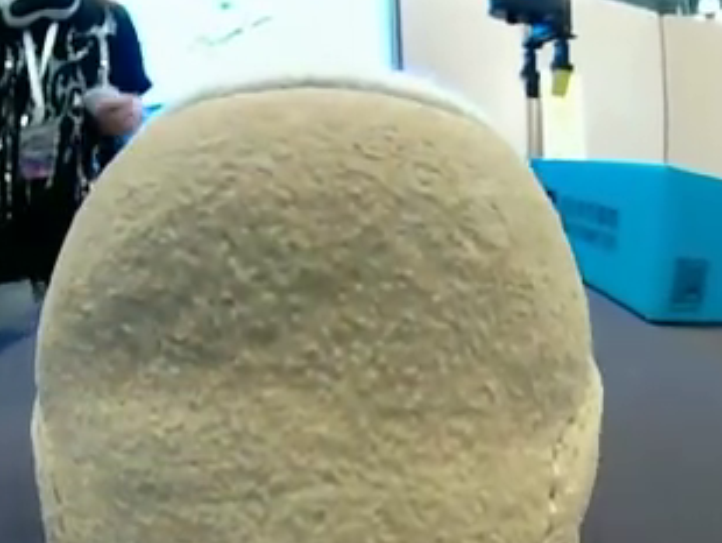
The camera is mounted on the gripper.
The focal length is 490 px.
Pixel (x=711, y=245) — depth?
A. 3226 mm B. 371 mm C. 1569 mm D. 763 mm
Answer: B
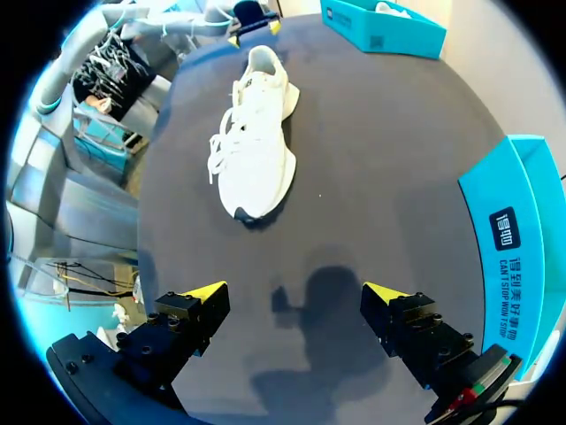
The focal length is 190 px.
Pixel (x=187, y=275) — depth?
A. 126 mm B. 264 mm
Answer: B
